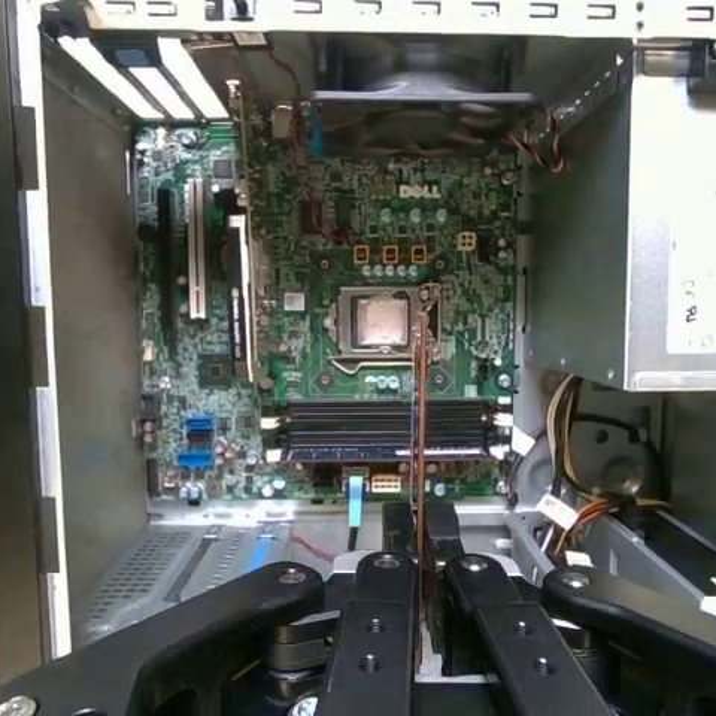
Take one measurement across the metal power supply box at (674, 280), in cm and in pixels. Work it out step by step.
Actual span ≈ 12.8 cm
Endpoints: (668, 390), (685, 79)
Span in pixels = √((685 - 668)² + (390 - 79)²) = 311 px
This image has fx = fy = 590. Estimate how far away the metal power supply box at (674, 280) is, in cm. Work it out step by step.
Distance from the camera = focal length · actual span / span in pixels = 590 · 12.8 / 311 = 24.3 cm
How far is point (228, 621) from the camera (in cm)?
9.7
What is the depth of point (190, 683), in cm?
9.1
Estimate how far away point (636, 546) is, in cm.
31.8
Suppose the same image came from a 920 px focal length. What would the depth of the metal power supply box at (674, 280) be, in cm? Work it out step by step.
Distance from the camera = focal length · actual span / span in pixels = 920 · 12.8 / 311 = 37.9 cm
